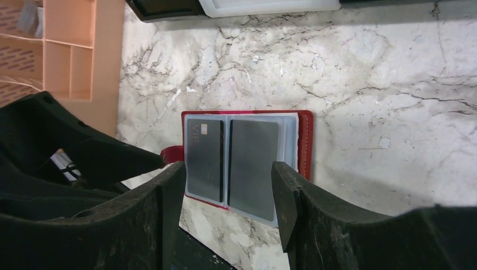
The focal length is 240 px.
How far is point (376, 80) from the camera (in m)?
0.17
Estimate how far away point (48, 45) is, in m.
0.36
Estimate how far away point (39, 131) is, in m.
0.20
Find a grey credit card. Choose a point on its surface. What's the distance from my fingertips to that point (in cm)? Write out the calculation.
Where the fingertips would meet: pixel (229, 166), depth ≈ 14.9 cm
Grey credit card: pixel (204, 135), depth ≈ 26.0 cm
Ahead = object depth − fingertip depth = 26.0 − 14.9 = 11.1 cm
Right of the fingertips ≈ -3.1 cm
Down from the fingertips ≈ -2.0 cm
Distance = √(ahead² + right² + down²) = √(11.1² + (-3.1)² + (-2.0)²) = 11.7 cm
